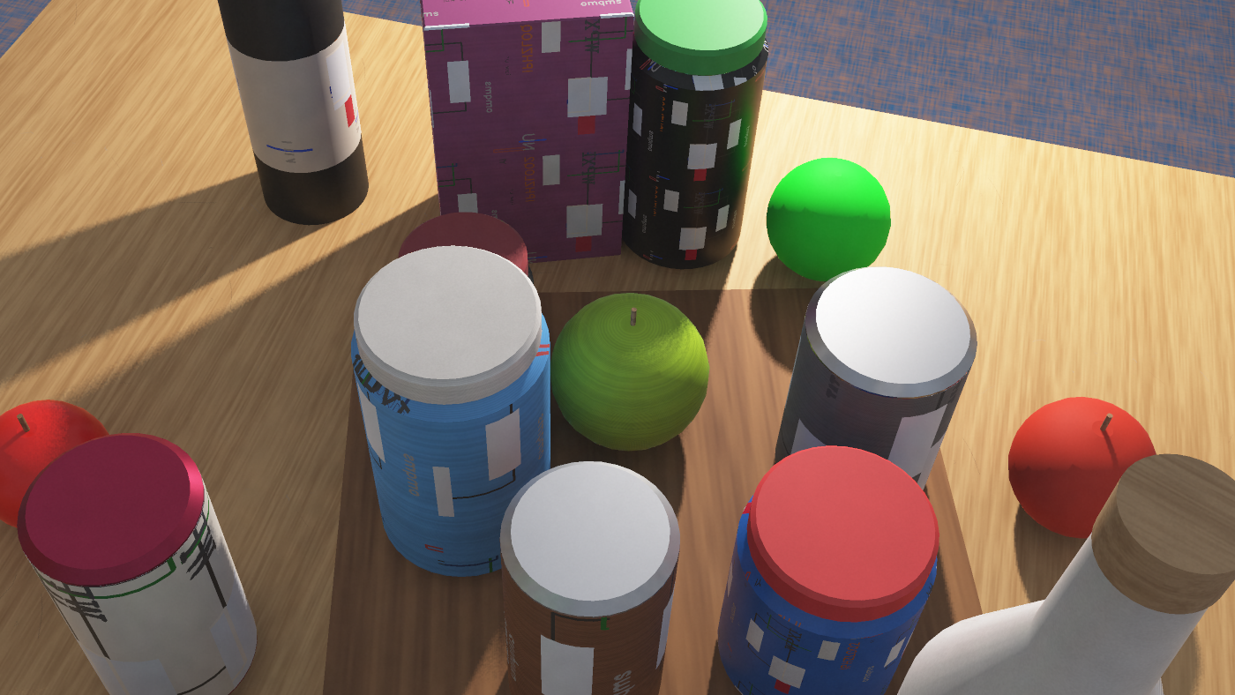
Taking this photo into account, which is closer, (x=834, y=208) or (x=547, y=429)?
(x=547, y=429)

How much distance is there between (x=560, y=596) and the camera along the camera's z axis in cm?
46.1

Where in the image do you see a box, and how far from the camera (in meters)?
(533, 116), 0.648 meters

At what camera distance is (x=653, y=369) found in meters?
0.600

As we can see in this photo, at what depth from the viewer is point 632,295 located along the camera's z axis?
24.70 inches

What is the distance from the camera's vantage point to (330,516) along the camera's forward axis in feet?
2.037

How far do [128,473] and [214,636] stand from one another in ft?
0.264

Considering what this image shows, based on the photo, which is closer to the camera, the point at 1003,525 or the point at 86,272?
the point at 1003,525

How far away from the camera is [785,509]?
50.5cm

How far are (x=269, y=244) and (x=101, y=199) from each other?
10.6 cm

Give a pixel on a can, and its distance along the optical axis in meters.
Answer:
(139, 567), 0.465 meters

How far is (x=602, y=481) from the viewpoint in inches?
19.36

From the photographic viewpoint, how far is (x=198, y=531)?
0.483m

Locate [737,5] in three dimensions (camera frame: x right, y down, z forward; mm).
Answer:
(58, -166, 637)

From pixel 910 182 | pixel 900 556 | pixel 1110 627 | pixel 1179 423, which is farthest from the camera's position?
pixel 910 182

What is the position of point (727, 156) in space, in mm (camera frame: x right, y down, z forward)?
(56, -97, 665)

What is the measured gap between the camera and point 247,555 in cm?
60.6

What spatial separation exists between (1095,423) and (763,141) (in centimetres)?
29.0

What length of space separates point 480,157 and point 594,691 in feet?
0.929
